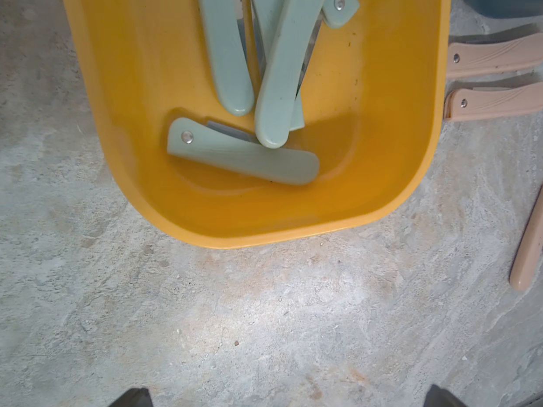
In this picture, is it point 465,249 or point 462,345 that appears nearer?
point 465,249

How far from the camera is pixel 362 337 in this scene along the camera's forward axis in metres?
0.252

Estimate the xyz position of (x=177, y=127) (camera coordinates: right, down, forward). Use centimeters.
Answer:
(-5.5, -4.1, 18.3)

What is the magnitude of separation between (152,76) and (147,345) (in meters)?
0.166

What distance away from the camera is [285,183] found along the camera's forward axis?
0.203 meters

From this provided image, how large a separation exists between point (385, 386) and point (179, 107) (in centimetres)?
28.9

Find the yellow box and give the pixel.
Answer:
(289,235)

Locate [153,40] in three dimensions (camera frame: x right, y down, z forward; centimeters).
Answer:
(-6.5, -8.4, 17.7)

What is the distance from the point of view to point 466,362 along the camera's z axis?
0.953ft

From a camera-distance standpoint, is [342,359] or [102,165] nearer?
[102,165]

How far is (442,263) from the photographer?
0.258 m

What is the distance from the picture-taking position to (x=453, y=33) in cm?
21.8

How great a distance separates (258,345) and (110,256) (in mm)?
124

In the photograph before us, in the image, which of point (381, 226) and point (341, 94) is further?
point (381, 226)

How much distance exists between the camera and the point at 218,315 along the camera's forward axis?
0.217m

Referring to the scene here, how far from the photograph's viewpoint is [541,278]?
293mm

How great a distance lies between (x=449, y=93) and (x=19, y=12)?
0.270m

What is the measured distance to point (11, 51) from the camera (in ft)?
0.543
